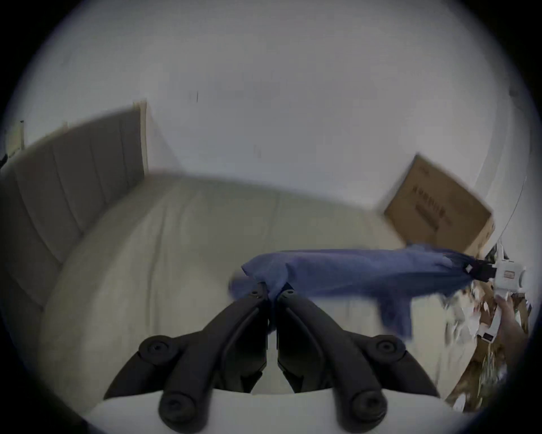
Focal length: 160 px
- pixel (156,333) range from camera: 20.0 centimetres.
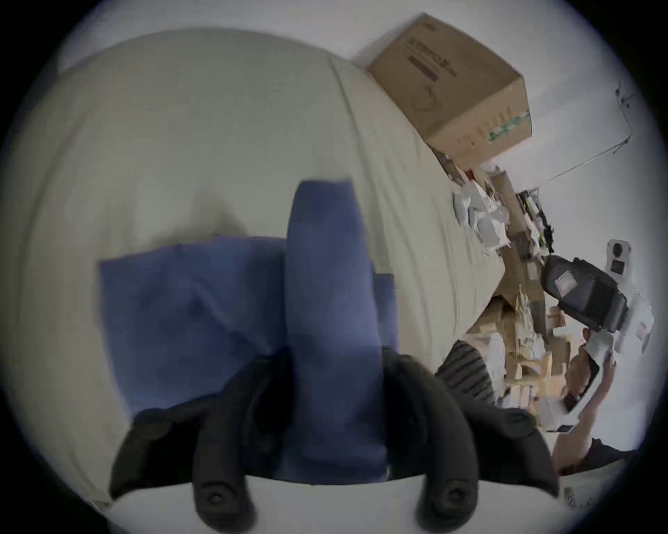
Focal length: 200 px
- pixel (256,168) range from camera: 17.3 centimetres.
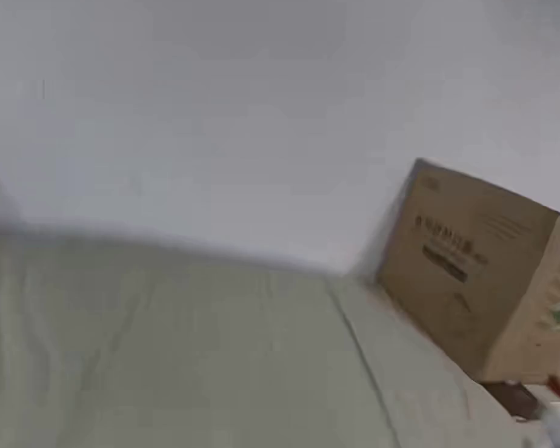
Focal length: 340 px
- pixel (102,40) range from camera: 81.1 centimetres.
